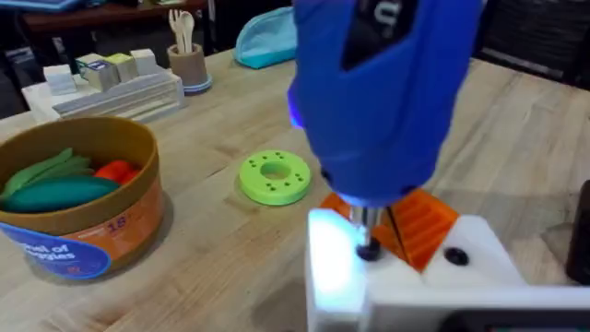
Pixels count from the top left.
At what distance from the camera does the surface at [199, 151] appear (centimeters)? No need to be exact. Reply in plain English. In camera coordinates, the surface at [199, 151] has a depth of 46 centimeters.
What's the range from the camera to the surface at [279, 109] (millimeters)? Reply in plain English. The surface at [279, 109] has a depth from the camera of 572 millimeters.
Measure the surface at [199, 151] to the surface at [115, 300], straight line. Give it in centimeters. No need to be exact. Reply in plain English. The Euclidean distance from the surface at [199, 151] to the surface at [115, 300] measures 22 centimeters.
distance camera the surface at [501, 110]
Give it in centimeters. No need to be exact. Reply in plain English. From the lens, the surface at [501, 110] is about 63 centimeters away.
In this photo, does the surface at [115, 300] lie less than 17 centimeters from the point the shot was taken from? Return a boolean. False
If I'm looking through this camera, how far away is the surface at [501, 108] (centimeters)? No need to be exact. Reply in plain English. The surface at [501, 108] lies at roughly 63 centimeters from the camera.
